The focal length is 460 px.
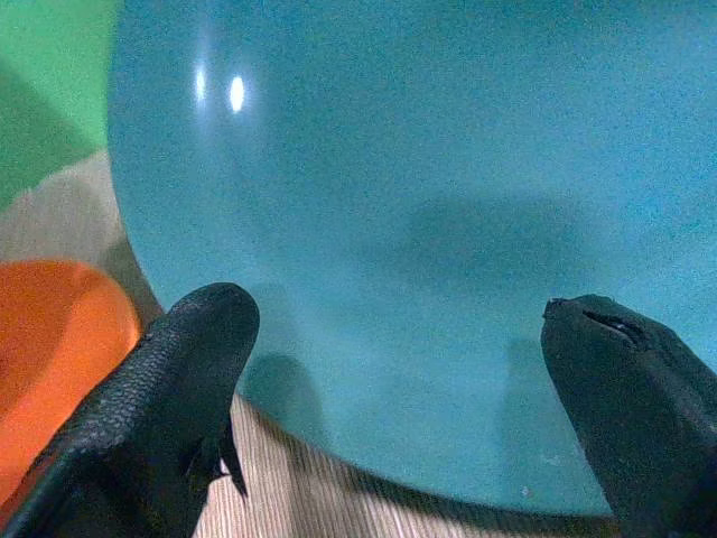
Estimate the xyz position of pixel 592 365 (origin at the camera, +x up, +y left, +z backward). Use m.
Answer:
(-0.018, -0.042, -0.083)

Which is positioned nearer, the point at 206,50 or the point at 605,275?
the point at 605,275

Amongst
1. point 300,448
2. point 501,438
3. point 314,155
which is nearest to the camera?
point 501,438

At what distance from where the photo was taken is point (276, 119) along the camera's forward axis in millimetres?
159

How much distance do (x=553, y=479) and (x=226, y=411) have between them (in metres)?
0.066

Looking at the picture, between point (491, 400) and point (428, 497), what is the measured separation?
2.6cm

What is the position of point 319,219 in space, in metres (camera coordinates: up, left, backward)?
(0.015, 0.013, -0.144)

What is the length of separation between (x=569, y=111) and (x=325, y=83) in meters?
0.079

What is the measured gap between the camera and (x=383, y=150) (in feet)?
0.472

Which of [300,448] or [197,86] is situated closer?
[300,448]

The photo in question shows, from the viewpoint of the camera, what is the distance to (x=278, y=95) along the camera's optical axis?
0.160 m

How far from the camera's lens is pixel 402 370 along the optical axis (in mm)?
117

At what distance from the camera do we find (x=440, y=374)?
114 millimetres

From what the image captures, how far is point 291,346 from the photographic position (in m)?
0.124

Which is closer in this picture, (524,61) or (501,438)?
(501,438)

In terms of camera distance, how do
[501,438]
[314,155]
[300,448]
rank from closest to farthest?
[501,438], [300,448], [314,155]

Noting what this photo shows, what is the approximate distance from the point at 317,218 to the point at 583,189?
0.251ft

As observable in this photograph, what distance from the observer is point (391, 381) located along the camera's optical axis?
11.6 cm

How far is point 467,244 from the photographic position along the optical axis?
0.416ft

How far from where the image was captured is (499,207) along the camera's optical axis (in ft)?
0.416

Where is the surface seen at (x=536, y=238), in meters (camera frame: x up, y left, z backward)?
(0.008, -0.046, -0.121)

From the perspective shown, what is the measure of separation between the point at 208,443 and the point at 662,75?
0.139 m

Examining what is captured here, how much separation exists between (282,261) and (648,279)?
98 millimetres
